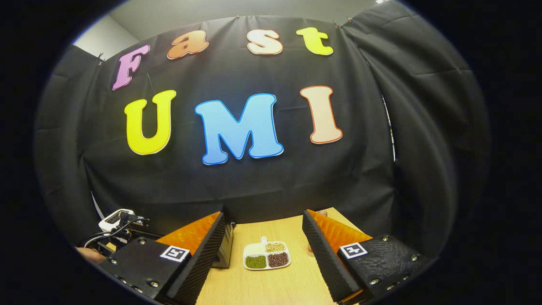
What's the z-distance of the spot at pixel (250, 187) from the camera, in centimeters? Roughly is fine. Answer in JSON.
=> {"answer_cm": 62}
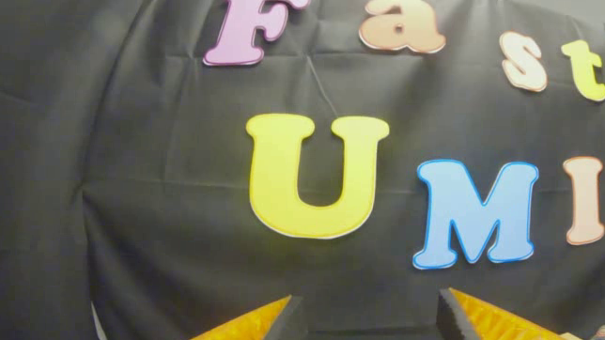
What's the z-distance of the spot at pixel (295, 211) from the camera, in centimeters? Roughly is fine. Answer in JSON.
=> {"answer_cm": 71}
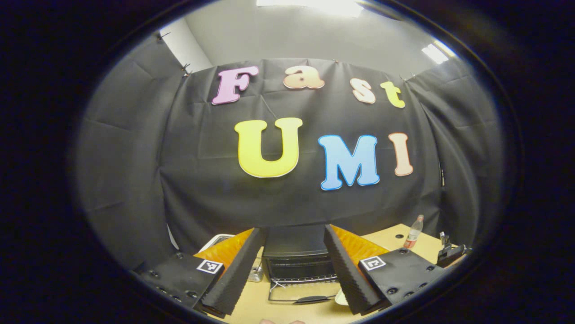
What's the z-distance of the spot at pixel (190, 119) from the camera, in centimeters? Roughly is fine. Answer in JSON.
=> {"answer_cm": 68}
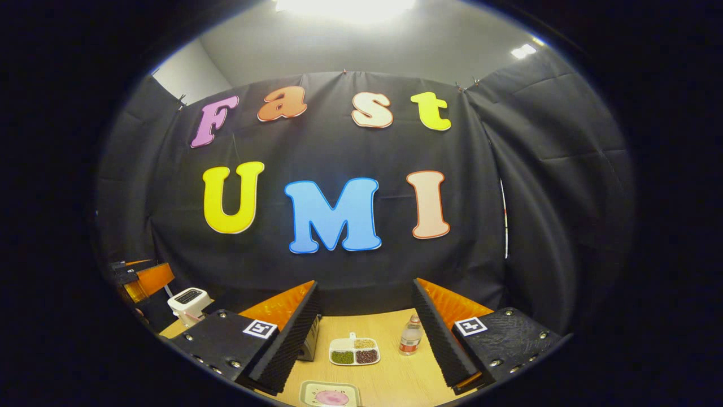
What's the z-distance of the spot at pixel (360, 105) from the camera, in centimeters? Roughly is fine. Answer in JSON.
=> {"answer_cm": 68}
